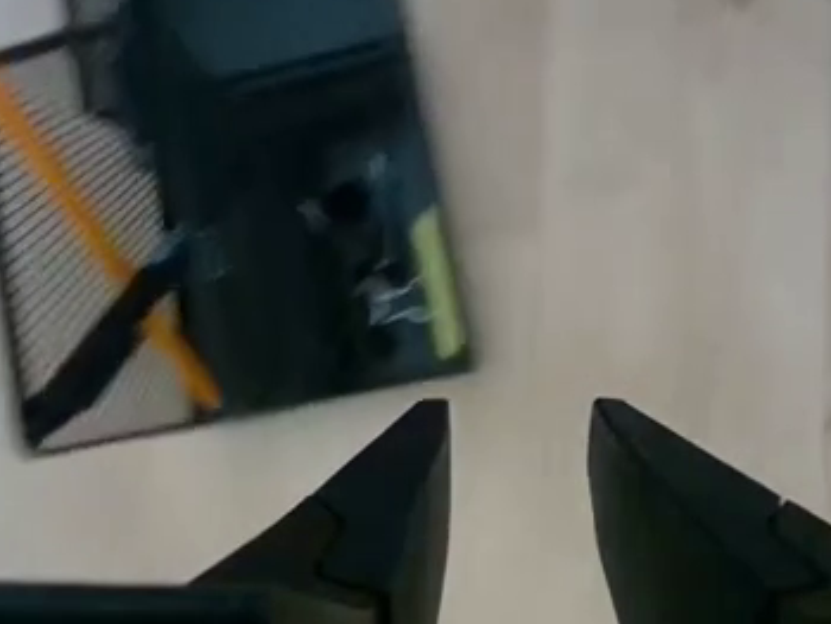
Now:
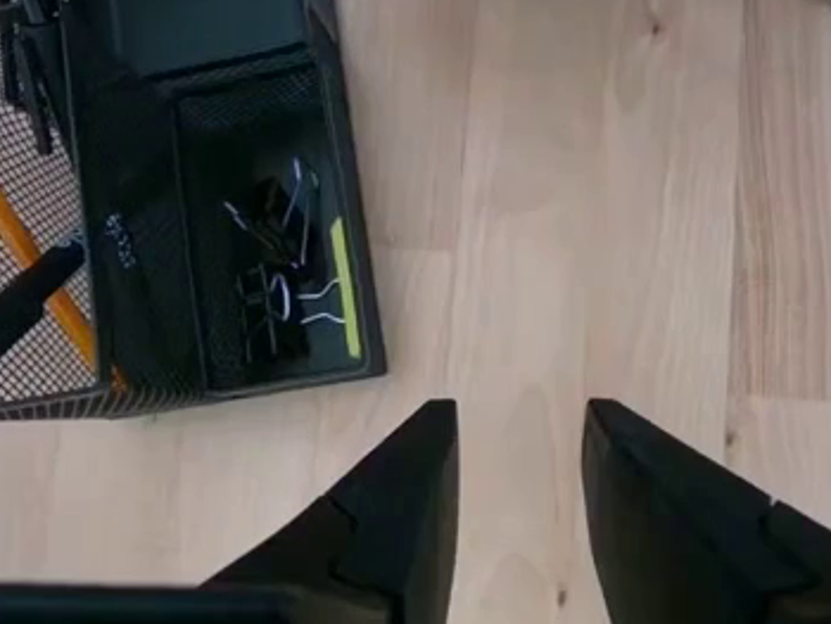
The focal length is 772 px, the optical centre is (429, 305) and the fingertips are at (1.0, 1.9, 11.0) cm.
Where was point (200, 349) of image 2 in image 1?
[288, 356]
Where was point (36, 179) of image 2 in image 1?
[122, 194]
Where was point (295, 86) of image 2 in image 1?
[368, 83]
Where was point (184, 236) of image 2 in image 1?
[264, 242]
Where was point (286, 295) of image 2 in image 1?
[368, 296]
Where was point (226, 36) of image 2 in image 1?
[296, 33]
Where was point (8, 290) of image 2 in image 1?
[107, 315]
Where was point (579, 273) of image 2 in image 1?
[670, 257]
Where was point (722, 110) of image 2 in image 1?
[814, 85]
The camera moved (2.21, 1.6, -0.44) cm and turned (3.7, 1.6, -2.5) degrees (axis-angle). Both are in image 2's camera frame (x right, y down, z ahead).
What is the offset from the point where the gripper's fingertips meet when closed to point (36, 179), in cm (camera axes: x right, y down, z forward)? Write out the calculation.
Match in image 1: (122, 194)
Lens distortion: small
Without the rotation = (122, 194) rotated by (-3.7, -1.6, 2.5) degrees = (103, 230)
Parallax in x = 103 - 36 = 67 px
Pixels from centre = 103 - 429 = -326 px
Depth = (focal length * move right - pixels from centre * move ahead) / parallax = (772 * 2.21 - (-326) * (-0.44)) / 67 = (1706.12 - 143.44) / 67 = 1562.68 / 67 = 23.3 cm
Right of the camera = (x - centre x) * depth / focal length = (36 - 429) * 23.3 / 772 = -11.9 cm
Down from the camera = (y - centre y) * depth / focal length = (179 - 305) * 23.3 / 772 = -3.8 cm
From the fingertips = (right, down, depth) - fingertips = (-11.9, -3.8, 23.3) - (1.0, 1.9, 11.0) = (-12.9, -5.7, 12.3) cm
Would the fingertips close on that exact spot? no
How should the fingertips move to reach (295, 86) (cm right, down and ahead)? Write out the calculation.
Match in image 1: (368, 83)
Lens distortion: small
Without the rotation = (368, 83) rotated by (-3.7, -1.6, 2.5) degrees = (356, 133)
Parallax in x = 356 - 295 = 61 px
Pixels from centre = 356 - 429 = -73 px
Depth = (focal length * move right - pixels from centre * move ahead) / parallax = (772 * 2.21 - (-73) * (-0.44)) / 61 = (1706.12 - 32.12) / 61 = 1674 / 61 = 27.4 cm
Right of the camera = (x - centre x) * depth / focal length = (295 - 429) * 27.4 / 772 = -4.8 cm
Down from the camera = (y - centre y) * depth / focal length = (86 - 305) * 27.4 / 772 = -7.8 cm
From the fingertips = (right, down, depth) - fingertips = (-4.8, -7.8, 27.4) - (1.0, 1.9, 11.0) = (-5.8, -9.7, 16.4) cm
Would the fingertips close on that exact spot? no
